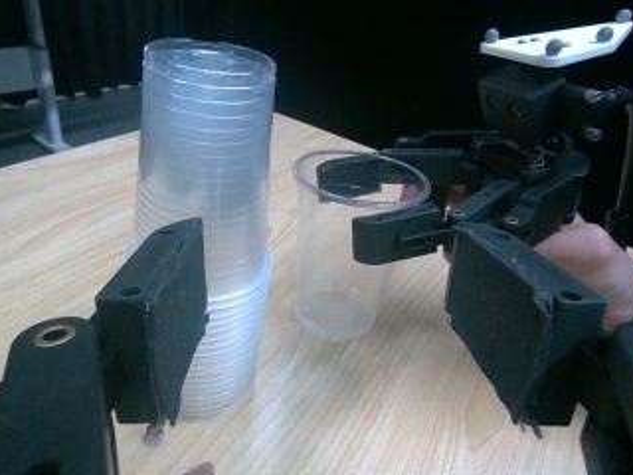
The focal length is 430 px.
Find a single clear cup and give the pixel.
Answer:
[343,248]

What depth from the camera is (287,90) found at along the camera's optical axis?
3.787 feet

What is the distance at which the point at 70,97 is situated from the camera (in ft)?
7.021

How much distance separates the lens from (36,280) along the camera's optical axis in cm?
29.5

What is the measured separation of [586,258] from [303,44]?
98.7cm

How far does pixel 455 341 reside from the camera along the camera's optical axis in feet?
1.067

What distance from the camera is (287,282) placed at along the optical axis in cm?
34.6

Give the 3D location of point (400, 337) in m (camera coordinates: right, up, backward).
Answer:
(0.061, -0.073, -0.317)

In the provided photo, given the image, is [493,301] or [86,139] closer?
[493,301]

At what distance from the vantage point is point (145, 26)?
2.320 metres

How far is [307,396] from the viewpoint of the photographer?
10.25 inches

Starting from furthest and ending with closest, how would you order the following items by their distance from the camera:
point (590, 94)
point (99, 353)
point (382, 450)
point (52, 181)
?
point (52, 181) > point (382, 450) > point (590, 94) > point (99, 353)

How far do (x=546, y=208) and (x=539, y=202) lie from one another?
0.041ft

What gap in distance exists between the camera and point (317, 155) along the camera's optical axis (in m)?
0.251

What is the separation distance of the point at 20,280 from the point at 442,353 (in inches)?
12.02

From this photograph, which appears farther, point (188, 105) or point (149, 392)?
point (188, 105)

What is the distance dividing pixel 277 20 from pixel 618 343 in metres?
1.202

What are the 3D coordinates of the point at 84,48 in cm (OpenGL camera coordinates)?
(-117.6, 95.7, -208.9)
